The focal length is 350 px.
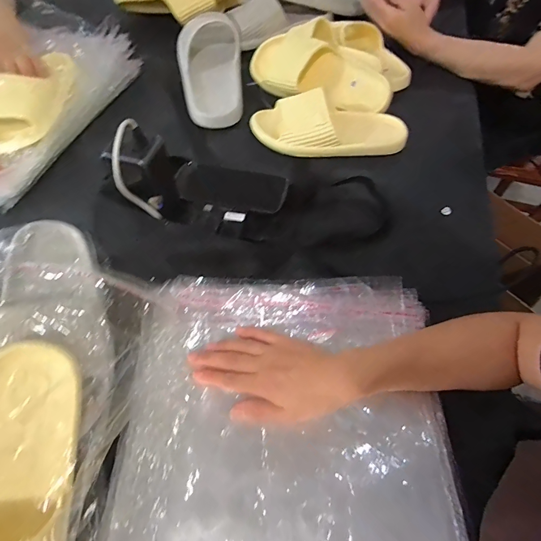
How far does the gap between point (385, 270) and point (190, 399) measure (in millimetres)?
363

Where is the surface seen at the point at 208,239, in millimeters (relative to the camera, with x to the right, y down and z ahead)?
(-75, -37, 415)

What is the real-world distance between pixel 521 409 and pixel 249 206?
1.370 feet

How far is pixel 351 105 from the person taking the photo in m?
0.633

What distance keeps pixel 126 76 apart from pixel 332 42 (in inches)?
15.67

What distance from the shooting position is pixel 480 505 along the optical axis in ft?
1.254

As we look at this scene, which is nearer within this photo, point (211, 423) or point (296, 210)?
point (211, 423)

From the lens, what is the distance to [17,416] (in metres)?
0.280

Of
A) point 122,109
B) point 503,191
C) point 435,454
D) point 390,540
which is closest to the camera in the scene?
point 390,540

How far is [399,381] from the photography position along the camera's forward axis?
336mm

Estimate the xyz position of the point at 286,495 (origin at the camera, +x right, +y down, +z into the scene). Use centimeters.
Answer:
(1.4, 20.3, 31.1)

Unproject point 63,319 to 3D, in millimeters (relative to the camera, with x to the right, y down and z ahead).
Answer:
(-197, 46, 330)

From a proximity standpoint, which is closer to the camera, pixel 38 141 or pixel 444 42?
pixel 38 141

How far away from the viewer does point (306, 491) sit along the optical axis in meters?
0.315

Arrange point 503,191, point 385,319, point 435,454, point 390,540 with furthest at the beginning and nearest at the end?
point 503,191, point 385,319, point 435,454, point 390,540

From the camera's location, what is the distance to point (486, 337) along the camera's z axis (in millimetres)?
361

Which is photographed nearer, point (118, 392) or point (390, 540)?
point (390, 540)

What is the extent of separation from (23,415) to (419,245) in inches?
20.22

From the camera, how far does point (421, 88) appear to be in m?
0.700

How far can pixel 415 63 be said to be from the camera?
2.304 feet

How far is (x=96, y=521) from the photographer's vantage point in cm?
29.0

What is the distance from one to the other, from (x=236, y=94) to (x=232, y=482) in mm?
580

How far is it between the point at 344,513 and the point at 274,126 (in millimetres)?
524
